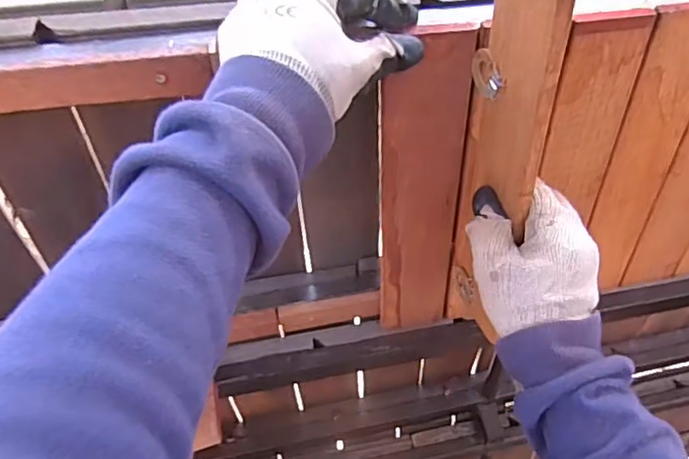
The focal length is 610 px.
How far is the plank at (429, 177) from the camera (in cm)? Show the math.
Edge pixels: (431, 26), (410, 327)
Real size ≈ 26.2 cm
Size in pixels = √((431 - 410)² + (327 - 26)²) = 302 px
Depth = focal length × real size / size in pixels = 610 × 26.2 / 302 = 52.9 cm
